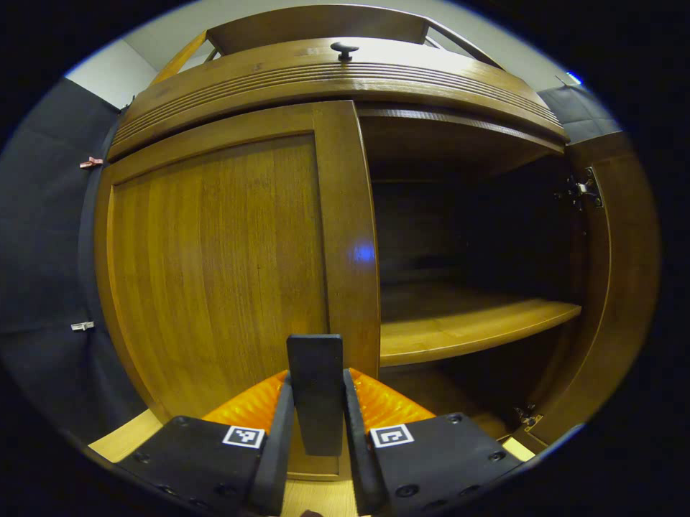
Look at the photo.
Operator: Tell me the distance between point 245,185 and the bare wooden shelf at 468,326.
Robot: That's roughly 24 centimeters.
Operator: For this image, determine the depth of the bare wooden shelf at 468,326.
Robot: The bare wooden shelf at 468,326 sits about 19 centimeters away.
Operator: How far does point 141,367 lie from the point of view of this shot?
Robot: I'd say 15 centimeters.
